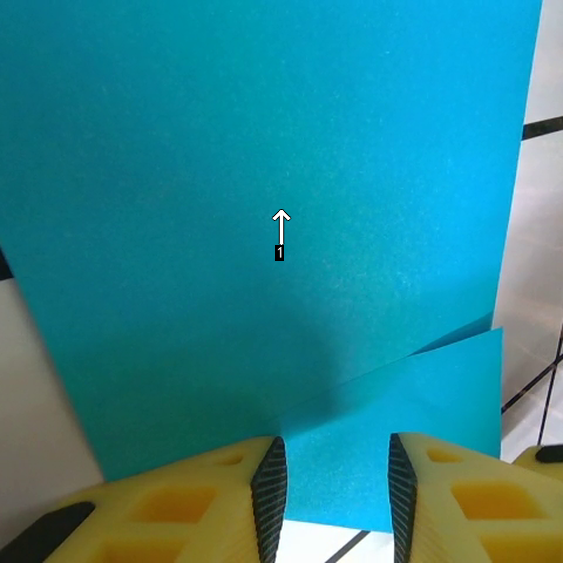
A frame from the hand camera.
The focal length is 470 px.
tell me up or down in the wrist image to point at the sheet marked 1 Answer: up
